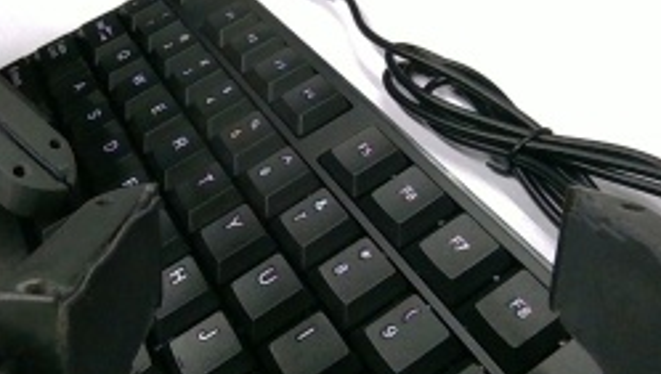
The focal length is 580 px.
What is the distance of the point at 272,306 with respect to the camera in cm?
13.3

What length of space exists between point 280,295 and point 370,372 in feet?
0.09

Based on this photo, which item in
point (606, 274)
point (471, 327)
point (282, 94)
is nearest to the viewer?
point (606, 274)

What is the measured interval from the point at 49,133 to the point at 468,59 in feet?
0.46

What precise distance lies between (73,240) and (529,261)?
9.8cm

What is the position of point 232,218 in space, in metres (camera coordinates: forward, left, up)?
(0.150, 0.026, -0.008)

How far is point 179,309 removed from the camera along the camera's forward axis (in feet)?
0.45

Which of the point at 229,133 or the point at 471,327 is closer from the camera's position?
the point at 471,327

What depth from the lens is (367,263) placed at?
0.14 m

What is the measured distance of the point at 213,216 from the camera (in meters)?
0.16

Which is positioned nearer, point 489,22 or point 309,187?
point 309,187

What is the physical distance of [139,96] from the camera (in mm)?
189

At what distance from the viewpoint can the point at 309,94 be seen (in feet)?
0.57

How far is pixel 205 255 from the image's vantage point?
14.9cm

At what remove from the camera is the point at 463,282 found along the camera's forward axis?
0.13 m

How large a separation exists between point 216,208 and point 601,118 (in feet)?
0.39

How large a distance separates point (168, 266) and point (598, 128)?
13.1 cm

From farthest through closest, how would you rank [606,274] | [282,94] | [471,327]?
[282,94], [471,327], [606,274]

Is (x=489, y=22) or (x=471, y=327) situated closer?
(x=471, y=327)

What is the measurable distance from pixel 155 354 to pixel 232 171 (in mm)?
55

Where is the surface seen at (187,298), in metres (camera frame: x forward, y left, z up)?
(0.138, 0.035, -0.027)

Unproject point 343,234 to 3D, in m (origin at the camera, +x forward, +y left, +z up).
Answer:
(0.143, -0.003, -0.012)

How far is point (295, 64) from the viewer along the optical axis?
0.599ft
